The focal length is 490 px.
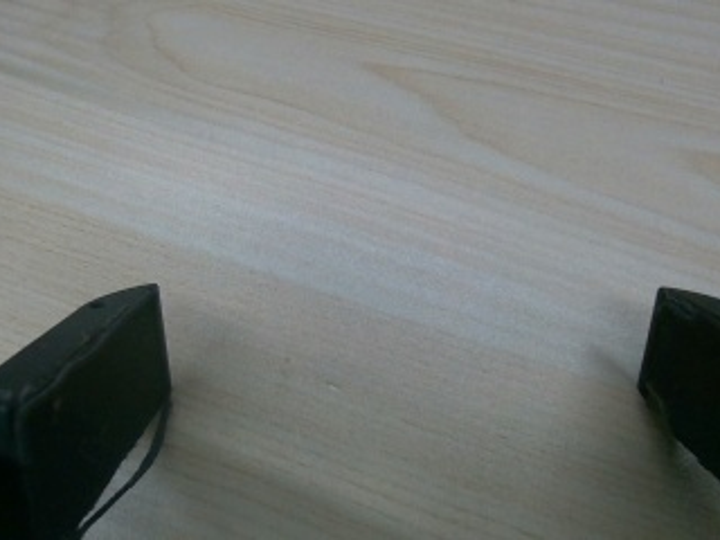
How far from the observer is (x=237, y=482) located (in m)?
0.089

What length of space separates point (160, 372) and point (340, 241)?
0.162 feet

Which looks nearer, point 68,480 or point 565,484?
point 68,480

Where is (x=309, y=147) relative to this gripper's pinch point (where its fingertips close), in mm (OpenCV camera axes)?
(-22, -38, 13)

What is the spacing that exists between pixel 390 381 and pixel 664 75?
11.9cm

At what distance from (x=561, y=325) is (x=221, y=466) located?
0.242 ft

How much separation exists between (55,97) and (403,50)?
9.9 centimetres

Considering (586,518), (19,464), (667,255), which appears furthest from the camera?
(667,255)

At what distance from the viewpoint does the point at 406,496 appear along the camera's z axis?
88 millimetres

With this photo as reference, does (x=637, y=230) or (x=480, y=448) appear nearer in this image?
(x=480, y=448)

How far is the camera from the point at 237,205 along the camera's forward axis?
117 mm

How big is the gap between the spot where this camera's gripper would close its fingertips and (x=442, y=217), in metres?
0.022

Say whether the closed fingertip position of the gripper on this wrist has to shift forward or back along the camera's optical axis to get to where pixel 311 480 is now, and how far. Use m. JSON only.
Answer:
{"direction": "back", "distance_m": 0.023}

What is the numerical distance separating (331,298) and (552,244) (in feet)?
0.171

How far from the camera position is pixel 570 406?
9.5 centimetres

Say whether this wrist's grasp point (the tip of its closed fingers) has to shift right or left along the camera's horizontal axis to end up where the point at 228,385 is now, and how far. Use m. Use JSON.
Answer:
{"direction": "left", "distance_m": 0.035}

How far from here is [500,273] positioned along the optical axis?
4.28 inches

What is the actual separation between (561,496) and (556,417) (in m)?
0.014

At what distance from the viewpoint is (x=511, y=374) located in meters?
0.098

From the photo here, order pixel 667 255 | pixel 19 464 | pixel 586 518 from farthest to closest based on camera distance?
pixel 667 255 → pixel 586 518 → pixel 19 464

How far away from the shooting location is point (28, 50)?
0.469 ft

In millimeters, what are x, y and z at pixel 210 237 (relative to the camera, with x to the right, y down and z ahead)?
(-35, -8, 113)

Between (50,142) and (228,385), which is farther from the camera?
(50,142)

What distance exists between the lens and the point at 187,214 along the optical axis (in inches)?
4.56

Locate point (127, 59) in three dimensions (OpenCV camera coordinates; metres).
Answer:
(-0.067, -0.061, 0.141)

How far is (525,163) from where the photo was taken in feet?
0.404

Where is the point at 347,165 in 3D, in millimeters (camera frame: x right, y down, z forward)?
(-3, -26, 123)
